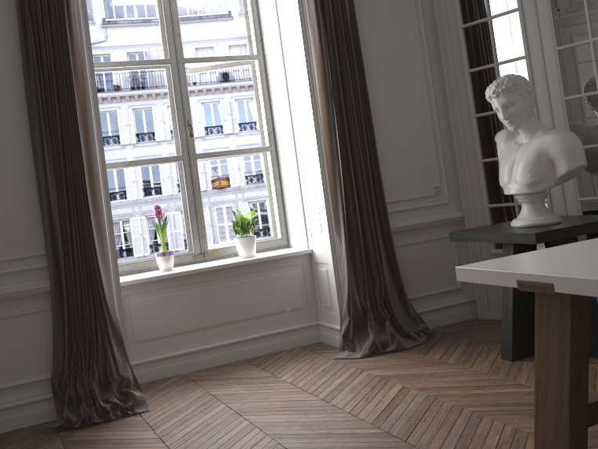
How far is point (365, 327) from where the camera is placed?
15.8 ft

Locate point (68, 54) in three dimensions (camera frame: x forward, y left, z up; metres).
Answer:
(4.09, 1.40, 1.02)

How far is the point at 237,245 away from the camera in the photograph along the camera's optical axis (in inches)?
202

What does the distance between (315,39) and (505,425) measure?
9.14 ft

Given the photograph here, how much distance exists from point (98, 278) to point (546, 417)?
8.52 feet

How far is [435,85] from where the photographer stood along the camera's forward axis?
5.33 meters

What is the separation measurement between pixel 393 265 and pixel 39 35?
2.81m

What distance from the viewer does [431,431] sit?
326 cm

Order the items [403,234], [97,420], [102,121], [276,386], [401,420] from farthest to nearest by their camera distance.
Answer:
1. [102,121]
2. [403,234]
3. [276,386]
4. [97,420]
5. [401,420]

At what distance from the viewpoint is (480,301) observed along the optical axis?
5335mm

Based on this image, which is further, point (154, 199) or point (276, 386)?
point (154, 199)

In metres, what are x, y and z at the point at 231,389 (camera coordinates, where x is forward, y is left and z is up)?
(4.32, 0.41, -0.99)

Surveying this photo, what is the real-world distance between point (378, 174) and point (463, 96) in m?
0.93

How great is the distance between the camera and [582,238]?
4662 mm

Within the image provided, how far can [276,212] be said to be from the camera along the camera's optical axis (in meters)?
5.59

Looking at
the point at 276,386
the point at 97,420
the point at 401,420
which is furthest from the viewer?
the point at 276,386

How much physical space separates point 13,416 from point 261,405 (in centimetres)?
144

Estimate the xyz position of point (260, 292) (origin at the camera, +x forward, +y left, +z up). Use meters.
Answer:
(5.09, 0.28, -0.48)

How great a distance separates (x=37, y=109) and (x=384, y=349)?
2682 mm

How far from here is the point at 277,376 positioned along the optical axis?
14.7ft

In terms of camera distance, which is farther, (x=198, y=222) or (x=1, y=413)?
(x=198, y=222)

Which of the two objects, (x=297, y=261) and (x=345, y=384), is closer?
(x=345, y=384)

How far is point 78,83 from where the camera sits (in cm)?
409
